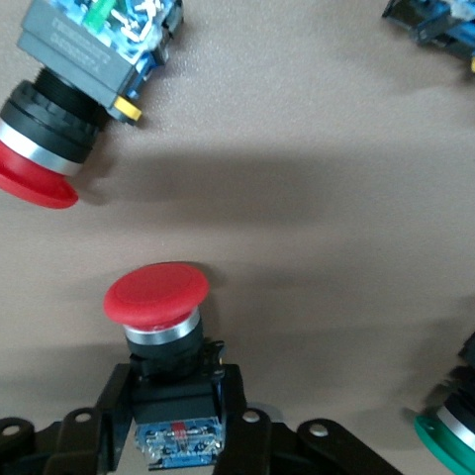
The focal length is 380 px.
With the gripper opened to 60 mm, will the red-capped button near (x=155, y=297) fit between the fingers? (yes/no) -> Yes.
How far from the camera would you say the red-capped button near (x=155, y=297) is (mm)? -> 137
